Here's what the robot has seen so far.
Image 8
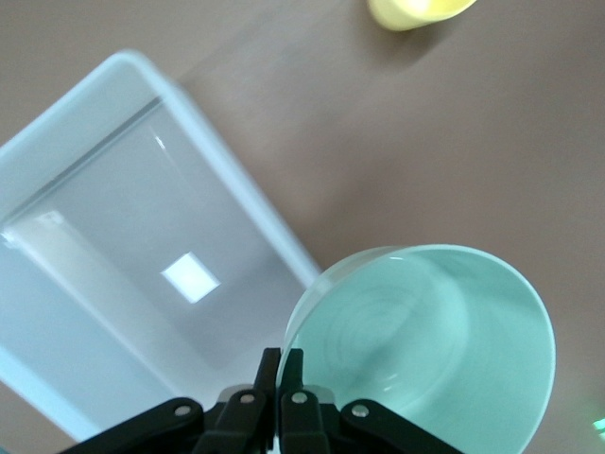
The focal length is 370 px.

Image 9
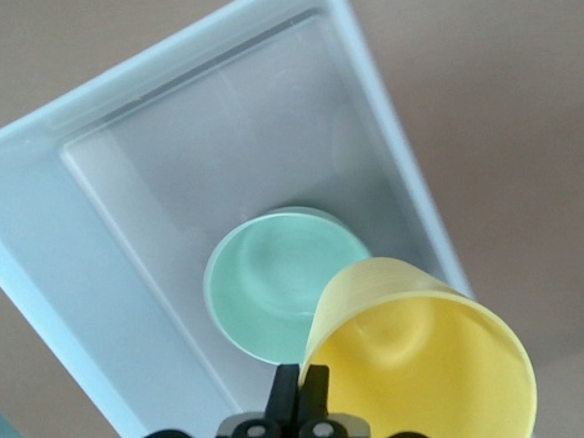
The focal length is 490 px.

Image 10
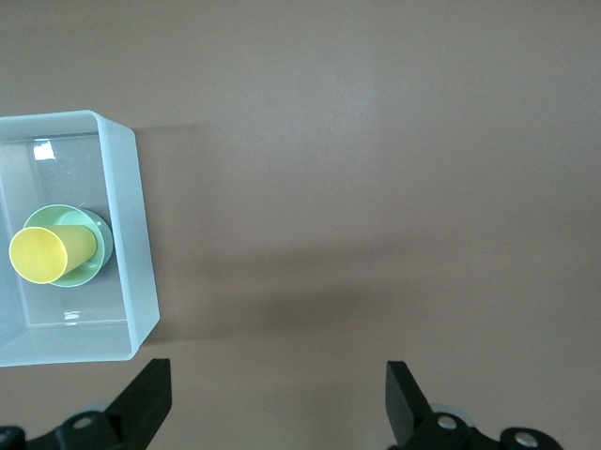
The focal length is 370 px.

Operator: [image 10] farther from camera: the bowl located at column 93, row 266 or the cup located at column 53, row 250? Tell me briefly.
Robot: The bowl is deeper.
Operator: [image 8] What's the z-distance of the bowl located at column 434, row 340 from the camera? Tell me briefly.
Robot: It's about 19.5 cm away.
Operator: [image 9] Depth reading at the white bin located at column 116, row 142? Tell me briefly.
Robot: About 36.3 cm.
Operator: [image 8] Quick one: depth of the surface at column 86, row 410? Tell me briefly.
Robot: That's 30.8 cm.
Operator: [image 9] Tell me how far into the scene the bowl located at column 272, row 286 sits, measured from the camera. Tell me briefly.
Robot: Depth: 38.9 cm.
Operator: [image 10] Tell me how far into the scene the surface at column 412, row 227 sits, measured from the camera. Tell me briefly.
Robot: I'd say 54.5 cm.
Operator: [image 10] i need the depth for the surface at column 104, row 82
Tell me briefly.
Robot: Maybe 52.2 cm.
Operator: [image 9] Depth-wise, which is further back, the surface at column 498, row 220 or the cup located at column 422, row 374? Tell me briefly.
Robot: The surface at column 498, row 220, I'd say.
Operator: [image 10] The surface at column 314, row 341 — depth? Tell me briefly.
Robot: Approximately 58.3 cm.
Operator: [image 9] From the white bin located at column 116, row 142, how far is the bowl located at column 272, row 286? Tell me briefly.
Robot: That's roughly 15.9 cm.
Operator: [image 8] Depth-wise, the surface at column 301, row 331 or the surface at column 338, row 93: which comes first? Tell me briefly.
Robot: I'd say the surface at column 301, row 331.
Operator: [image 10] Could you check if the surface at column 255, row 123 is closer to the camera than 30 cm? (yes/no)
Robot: no
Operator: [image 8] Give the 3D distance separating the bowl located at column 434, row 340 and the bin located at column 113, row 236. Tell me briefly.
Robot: roughly 30.7 cm
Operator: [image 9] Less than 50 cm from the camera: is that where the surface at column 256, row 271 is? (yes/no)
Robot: yes
